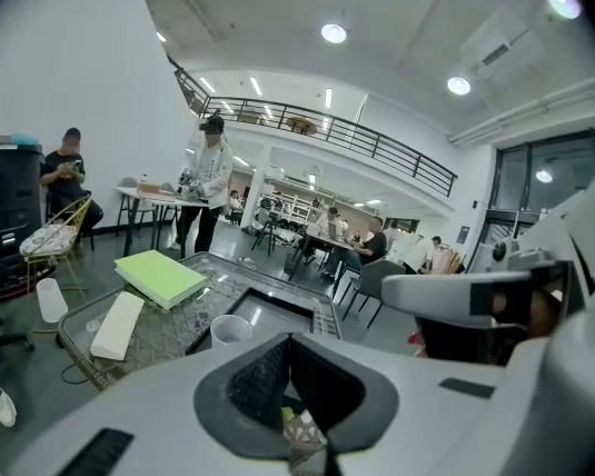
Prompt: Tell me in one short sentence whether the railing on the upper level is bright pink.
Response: No, the railing is not bright pink.

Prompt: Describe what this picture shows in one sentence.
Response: A wide-angle view from a gripper shows a green box-like object, a white object and a clear cup on a patterned surface, with several people sitting or standing in a large white room with an upper balcony.

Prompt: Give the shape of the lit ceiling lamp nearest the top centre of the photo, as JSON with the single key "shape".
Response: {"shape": "round"}

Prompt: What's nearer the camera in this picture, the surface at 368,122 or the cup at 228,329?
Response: the cup at 228,329

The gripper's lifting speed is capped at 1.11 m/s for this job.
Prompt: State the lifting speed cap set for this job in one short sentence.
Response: The lifting speed cap is 1.11 m/s.

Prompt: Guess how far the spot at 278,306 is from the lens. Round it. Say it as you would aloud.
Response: forty-nine centimetres

